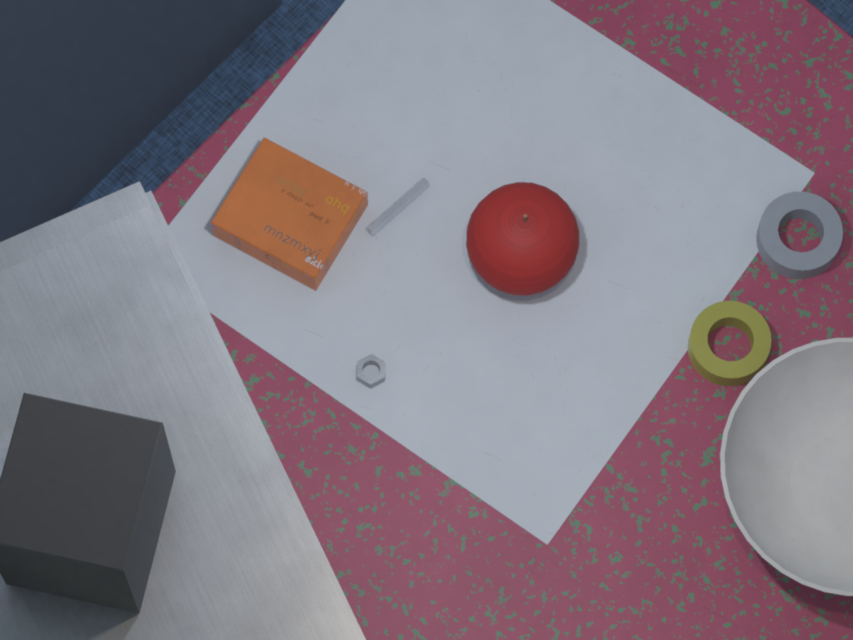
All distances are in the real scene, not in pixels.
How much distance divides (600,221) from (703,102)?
0.12 m

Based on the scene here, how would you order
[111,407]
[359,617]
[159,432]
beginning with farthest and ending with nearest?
[359,617]
[111,407]
[159,432]

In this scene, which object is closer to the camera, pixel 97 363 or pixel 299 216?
pixel 97 363

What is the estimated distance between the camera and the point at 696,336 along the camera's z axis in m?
2.13

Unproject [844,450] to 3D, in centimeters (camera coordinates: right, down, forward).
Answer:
(28.6, 8.9, 212.3)

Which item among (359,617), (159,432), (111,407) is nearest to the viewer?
(159,432)

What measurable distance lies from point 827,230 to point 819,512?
0.20m

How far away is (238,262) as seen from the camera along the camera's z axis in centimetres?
216.7

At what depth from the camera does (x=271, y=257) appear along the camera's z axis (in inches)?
84.40

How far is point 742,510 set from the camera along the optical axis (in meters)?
2.08

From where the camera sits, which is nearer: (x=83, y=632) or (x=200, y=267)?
(x=83, y=632)

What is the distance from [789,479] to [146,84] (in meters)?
1.14

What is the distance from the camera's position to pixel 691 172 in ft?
7.18

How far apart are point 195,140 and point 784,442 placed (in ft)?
3.89

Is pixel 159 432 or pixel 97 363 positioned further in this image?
pixel 97 363

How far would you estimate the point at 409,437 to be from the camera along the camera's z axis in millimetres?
2128

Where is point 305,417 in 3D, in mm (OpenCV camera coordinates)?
(-83, 67, 2132)

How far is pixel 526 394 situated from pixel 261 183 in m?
0.23

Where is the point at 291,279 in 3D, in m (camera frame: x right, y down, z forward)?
(-0.094, -0.028, 2.163)

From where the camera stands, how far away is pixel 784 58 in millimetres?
2218

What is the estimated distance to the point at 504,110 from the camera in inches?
86.77

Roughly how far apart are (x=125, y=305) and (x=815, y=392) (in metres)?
0.63

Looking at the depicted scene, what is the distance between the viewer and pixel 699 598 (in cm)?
209.5
